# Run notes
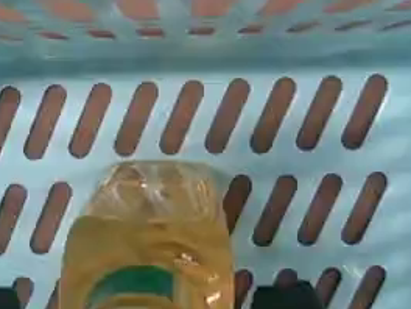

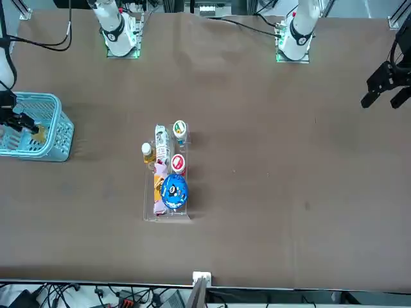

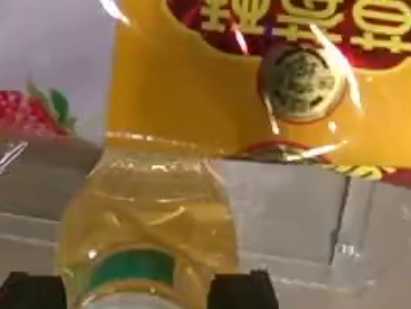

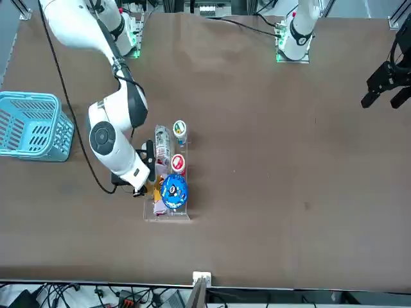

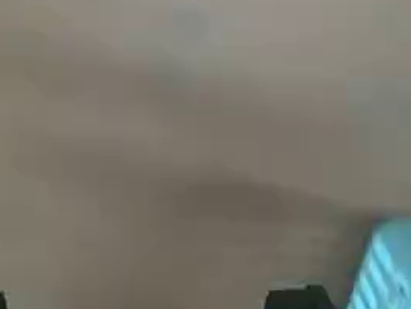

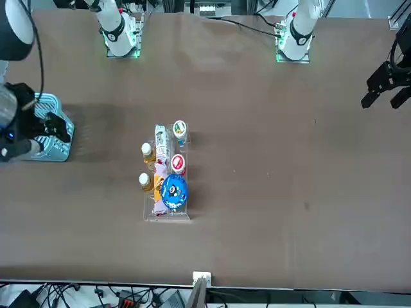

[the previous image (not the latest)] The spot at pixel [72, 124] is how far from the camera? Around 560 mm
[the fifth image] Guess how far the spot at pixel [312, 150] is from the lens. Around 575 mm
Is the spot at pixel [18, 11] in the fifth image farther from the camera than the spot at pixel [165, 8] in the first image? Yes
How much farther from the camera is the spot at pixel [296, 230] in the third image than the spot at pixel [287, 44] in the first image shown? 43 mm
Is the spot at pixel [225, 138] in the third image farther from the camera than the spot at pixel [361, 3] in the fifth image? No
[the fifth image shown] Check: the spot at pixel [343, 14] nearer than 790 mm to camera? Yes
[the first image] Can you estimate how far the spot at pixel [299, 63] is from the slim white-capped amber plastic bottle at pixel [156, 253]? Around 132 mm
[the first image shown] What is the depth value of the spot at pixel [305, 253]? Around 304 mm
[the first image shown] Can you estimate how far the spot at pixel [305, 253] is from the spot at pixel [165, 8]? Around 178 mm
